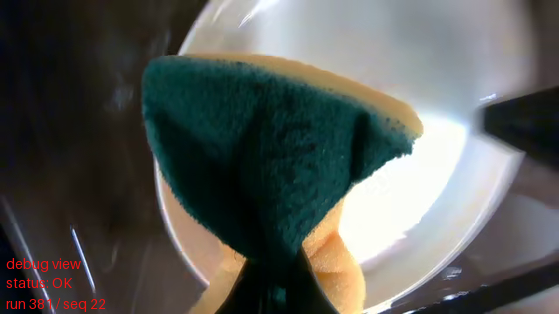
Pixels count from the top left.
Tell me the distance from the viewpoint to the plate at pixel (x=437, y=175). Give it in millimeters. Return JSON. {"value_mm": 175}
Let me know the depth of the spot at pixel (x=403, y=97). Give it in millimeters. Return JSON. {"value_mm": 151}
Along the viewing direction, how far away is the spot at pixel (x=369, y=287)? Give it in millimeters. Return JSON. {"value_mm": 184}
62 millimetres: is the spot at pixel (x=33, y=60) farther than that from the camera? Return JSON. {"value": true}
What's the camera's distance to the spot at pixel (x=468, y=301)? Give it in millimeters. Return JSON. {"value_mm": 227}
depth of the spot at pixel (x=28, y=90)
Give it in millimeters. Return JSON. {"value_mm": 101}
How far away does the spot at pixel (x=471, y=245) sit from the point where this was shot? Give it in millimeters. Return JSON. {"value_mm": 209}
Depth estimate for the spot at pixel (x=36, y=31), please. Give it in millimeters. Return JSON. {"value_mm": 97}
